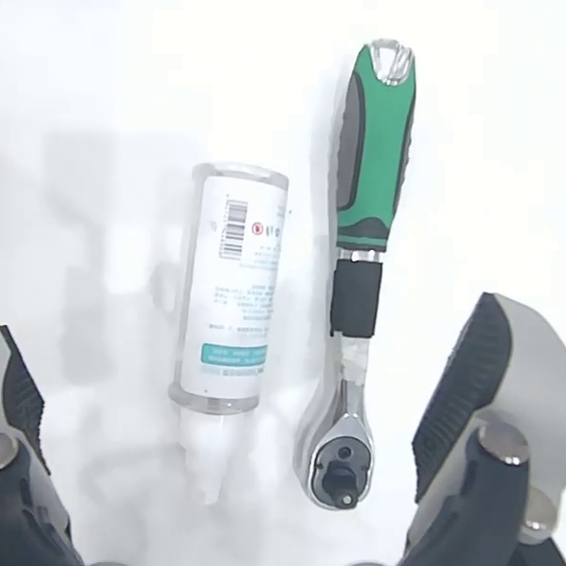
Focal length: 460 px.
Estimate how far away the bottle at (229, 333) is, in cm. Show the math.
Physical size ≈ 3.7 cm
Edge pixels: (179, 328), (267, 338)
Size in pixels = √((267 - 179)² + (338 - 328)²) = 89 px
Distance from the camera = focal length · physical size / size in pixels = 460 · 3.7 / 89 = 19.1 cm
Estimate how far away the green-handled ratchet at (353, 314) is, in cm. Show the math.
Physical size ≈ 19.7 cm
Edge pixels: (328, 507), (390, 40)
Size in pixels = √((390 - 328)² + (507 - 40)²) = 471 px
Distance from the camera = focal length · physical size / size in pixels = 460 · 19.7 / 471 = 19.2 cm
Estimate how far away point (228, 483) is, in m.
0.220
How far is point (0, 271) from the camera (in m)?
0.203
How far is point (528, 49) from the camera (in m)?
0.207
